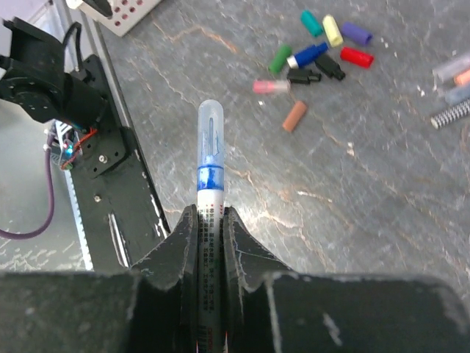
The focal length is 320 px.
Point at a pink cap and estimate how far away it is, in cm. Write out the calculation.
Position in the image: (264, 87)
Edges: (252, 87), (289, 87)
Apparent span = 289 - 252 = 37 px
True span ≈ 4.0 cm
Depth = focal length · true span / apparent span = 320 · 4.0 / 37 = 34.6 cm
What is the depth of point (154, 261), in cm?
8.4
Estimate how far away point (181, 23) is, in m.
0.434
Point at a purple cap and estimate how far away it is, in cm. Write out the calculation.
Position in the image: (353, 32)
Edges: (341, 25), (368, 40)
Apparent span = √((368 - 341)² + (40 - 25)²) = 31 px
True span ≈ 3.2 cm
Depth = focal length · true span / apparent span = 320 · 3.2 / 31 = 33.0 cm
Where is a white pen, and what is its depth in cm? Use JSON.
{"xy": [210, 170], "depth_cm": 13.6}
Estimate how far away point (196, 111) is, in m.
0.388
